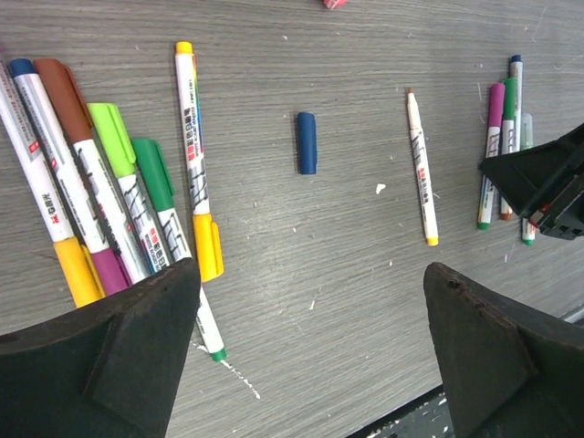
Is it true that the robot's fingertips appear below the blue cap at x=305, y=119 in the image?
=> yes
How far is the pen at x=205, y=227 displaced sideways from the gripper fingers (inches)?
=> left: 2.5 in
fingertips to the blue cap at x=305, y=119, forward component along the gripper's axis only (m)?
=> about 0.142 m
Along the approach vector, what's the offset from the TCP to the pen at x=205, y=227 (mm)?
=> about 65 mm
